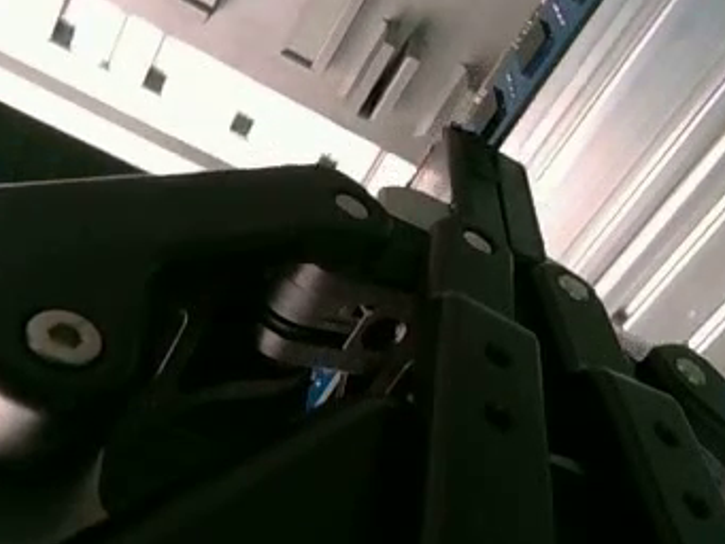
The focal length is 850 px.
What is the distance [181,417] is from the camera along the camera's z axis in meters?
0.098

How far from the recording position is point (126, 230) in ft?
0.299

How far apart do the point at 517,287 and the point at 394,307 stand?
0.076 feet

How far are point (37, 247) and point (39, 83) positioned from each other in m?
0.303

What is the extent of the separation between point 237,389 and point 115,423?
1.28 inches

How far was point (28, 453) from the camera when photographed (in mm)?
72

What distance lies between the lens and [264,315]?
0.373 feet

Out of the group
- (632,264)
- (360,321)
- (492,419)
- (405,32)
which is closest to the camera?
(492,419)

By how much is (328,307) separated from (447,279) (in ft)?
0.054

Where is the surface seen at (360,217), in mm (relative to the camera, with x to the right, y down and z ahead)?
(0, -7, 115)

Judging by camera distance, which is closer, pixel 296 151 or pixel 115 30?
pixel 115 30

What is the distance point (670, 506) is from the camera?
0.274ft

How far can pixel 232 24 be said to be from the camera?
329 millimetres

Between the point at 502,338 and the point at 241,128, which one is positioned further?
the point at 241,128

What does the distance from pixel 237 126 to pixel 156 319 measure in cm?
28.7

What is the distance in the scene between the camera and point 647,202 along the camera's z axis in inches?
14.30

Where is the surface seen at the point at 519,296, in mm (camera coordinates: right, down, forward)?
(24, 4, 128)

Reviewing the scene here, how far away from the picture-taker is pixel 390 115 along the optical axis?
0.345 meters

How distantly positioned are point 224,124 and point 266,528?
0.306 metres

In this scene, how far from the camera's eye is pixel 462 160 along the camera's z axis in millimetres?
151

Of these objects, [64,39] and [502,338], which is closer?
[502,338]

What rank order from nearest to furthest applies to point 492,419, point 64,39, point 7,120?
1. point 492,419
2. point 64,39
3. point 7,120

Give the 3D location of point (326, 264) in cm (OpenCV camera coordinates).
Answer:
(-0.5, -0.1, 11.0)
